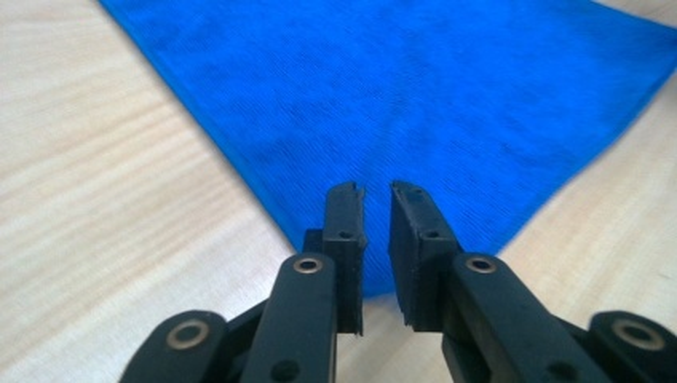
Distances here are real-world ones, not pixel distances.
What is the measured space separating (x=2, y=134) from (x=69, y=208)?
0.06 metres

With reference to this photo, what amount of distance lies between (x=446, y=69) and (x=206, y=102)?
0.14 metres

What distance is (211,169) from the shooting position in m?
0.16

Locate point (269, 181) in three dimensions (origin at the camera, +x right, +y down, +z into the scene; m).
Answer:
(-0.032, -0.005, 0.160)

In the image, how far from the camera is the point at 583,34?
256mm

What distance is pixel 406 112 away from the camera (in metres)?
0.19

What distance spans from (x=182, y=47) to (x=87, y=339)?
6.21 inches

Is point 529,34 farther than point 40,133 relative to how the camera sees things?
Yes

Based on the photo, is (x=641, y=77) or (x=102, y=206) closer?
(x=102, y=206)

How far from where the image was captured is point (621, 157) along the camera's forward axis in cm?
20.0

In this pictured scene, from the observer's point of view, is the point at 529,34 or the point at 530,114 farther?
the point at 529,34

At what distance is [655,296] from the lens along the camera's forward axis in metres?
0.15

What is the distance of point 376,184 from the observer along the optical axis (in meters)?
0.17

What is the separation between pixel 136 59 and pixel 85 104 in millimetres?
39

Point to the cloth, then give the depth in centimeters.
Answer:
[399,96], 19.8 centimeters

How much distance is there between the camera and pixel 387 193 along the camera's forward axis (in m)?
0.16

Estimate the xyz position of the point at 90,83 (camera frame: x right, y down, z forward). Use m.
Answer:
(-0.129, -0.056, 0.179)

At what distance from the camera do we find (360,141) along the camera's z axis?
17.8 centimetres
